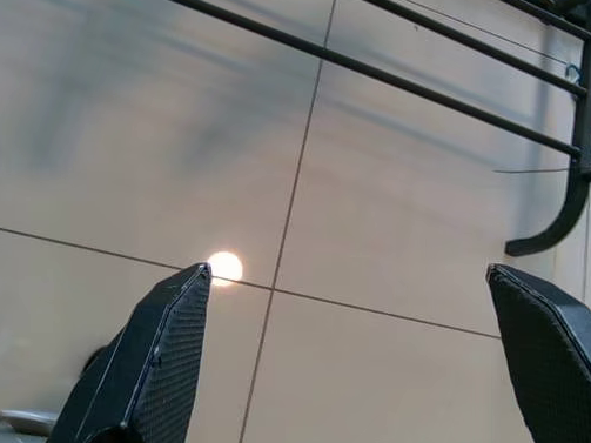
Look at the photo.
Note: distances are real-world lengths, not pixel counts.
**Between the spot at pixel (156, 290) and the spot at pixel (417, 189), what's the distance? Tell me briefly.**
73.9 cm or so.

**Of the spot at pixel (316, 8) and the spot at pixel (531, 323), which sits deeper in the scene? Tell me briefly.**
Looks like the spot at pixel (316, 8).

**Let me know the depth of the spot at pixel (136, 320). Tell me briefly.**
Looks like 8.6 cm.

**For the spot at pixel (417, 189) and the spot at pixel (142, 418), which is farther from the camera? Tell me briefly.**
My answer is the spot at pixel (417, 189).

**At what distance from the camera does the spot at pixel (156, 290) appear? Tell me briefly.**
9.7 cm.

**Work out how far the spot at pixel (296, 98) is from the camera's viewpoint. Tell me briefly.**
Somewhere near 77.1 cm.

